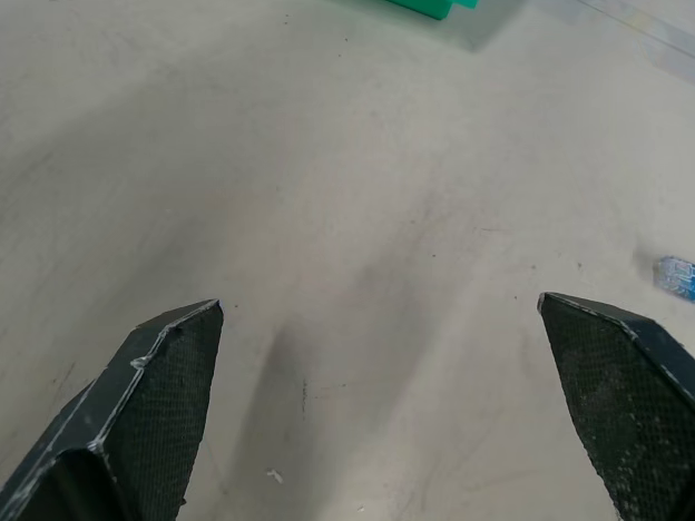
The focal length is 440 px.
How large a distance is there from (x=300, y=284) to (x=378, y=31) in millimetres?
145

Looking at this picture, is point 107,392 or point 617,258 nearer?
point 107,392

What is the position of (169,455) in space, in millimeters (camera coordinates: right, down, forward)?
(-29, 32, 71)

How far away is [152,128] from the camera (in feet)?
0.518

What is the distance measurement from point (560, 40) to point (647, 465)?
0.252 metres

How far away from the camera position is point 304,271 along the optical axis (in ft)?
0.471

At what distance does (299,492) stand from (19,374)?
77 millimetres

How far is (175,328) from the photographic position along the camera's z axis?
0.077 metres

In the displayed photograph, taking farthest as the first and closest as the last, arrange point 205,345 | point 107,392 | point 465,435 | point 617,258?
1. point 617,258
2. point 465,435
3. point 205,345
4. point 107,392

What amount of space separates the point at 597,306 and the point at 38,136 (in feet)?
0.564

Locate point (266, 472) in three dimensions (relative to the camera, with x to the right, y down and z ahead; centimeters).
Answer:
(-2.1, 5.4, 11.2)

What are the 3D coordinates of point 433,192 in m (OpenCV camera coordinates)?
(0.033, -0.027, 0.173)

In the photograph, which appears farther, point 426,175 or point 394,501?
point 426,175

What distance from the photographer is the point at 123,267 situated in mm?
130

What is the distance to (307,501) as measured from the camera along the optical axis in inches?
4.37

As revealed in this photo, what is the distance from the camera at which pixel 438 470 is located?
0.398ft

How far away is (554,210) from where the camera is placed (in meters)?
0.181

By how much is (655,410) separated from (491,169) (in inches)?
5.33

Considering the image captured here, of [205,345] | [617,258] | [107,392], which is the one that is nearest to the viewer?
[107,392]

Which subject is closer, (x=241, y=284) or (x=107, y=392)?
(x=107, y=392)

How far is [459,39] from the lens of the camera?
228mm

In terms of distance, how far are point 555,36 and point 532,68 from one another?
4.1 centimetres

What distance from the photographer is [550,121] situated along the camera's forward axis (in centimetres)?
21.0
